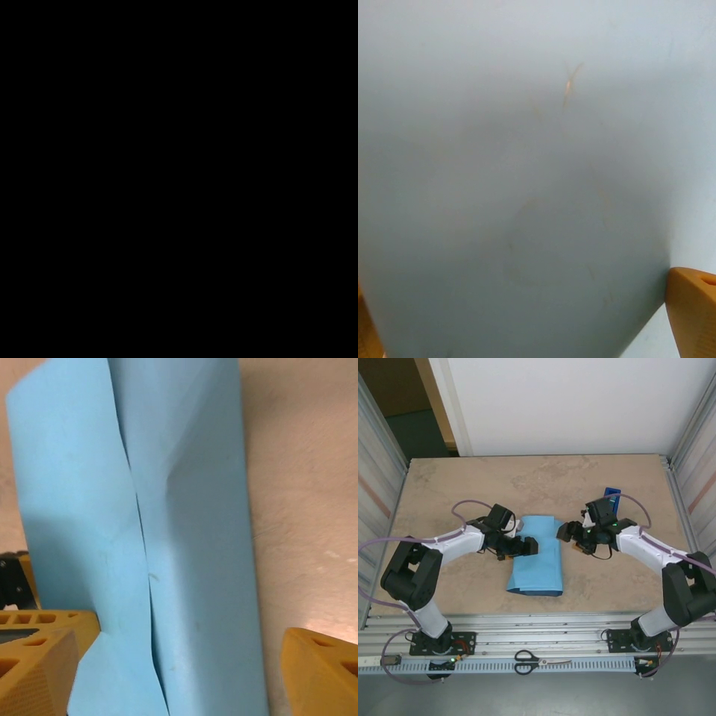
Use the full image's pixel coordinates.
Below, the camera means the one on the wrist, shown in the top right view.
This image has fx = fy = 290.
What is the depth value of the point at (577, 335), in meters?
0.083 m

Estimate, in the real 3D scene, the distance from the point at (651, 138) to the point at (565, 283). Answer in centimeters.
4.8 cm

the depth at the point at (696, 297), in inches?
3.1 in

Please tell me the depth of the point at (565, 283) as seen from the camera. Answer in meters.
0.079 m

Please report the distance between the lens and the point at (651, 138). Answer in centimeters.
8.5 cm

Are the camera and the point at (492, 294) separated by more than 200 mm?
No

